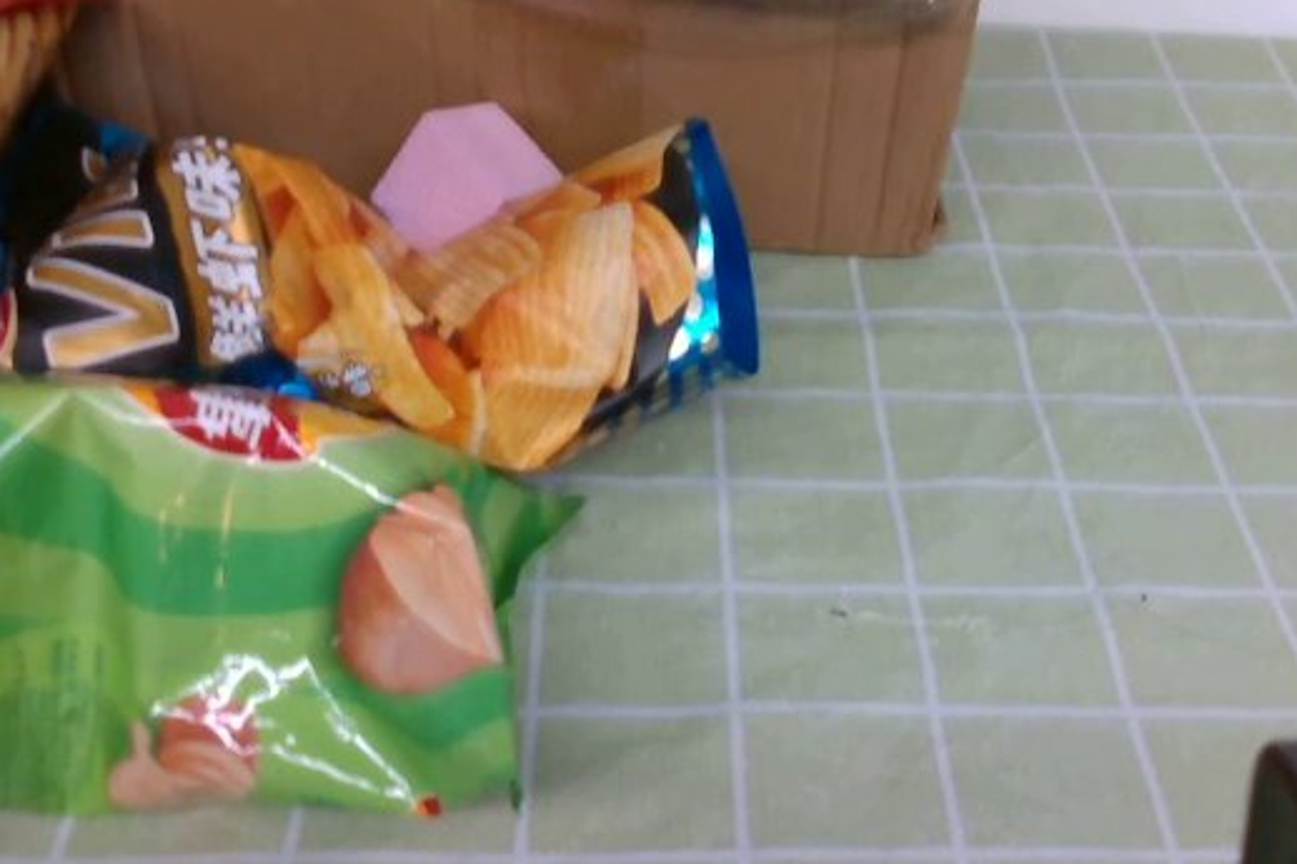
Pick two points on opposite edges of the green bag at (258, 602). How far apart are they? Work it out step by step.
Real span ≈ 8.3 cm
Endpoints: (247, 801), (270, 396)
Span in pixels = √((270 − 247)² + (801 − 396)²) = 406 px
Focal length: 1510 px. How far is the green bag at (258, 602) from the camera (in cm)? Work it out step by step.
Depth = focal length × real span / span in pixels = 1510 × 8.3 / 406 = 30.9 cm
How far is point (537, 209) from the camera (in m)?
0.390
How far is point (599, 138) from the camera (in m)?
0.463
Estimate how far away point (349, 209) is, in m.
0.376
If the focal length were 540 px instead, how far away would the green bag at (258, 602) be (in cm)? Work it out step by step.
Depth = focal length × real span / span in pixels = 540 × 8.3 / 406 = 11.0 cm
